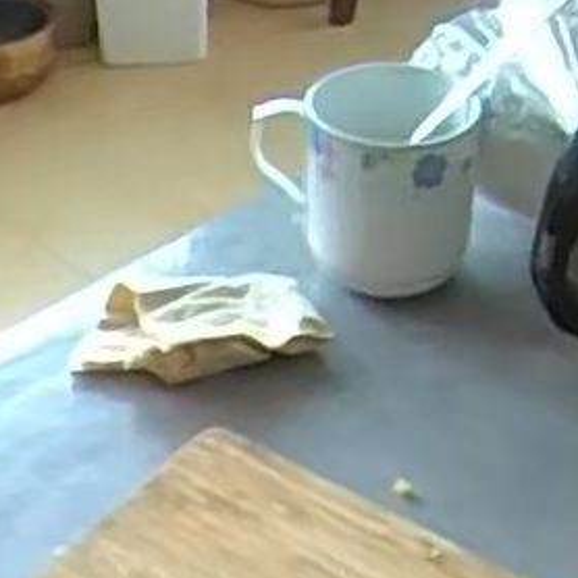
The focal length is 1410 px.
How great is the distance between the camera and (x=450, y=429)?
60.0cm

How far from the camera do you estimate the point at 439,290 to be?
0.68 meters

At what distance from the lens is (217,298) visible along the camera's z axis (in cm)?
63.6

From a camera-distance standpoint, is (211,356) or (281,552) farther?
(211,356)

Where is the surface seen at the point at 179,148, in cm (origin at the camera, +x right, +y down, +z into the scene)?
(-15.1, -19.5, 195.9)

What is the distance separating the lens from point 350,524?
0.52 m

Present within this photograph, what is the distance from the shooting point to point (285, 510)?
52.4 cm

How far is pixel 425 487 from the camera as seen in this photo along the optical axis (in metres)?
0.57

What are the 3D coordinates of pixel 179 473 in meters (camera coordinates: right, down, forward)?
(-0.041, 0.068, 0.540)

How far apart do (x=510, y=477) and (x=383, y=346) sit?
95 millimetres

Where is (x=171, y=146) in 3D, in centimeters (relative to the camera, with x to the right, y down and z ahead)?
(-16.3, -19.8, 196.0)

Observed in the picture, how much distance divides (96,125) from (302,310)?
1403 millimetres

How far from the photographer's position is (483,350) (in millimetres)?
636

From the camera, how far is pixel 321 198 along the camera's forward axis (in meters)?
0.65

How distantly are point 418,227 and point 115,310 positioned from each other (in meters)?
0.14

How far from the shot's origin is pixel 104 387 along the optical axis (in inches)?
24.33

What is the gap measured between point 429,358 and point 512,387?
0.04 metres

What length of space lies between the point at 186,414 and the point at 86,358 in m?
0.05

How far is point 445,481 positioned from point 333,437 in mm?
50
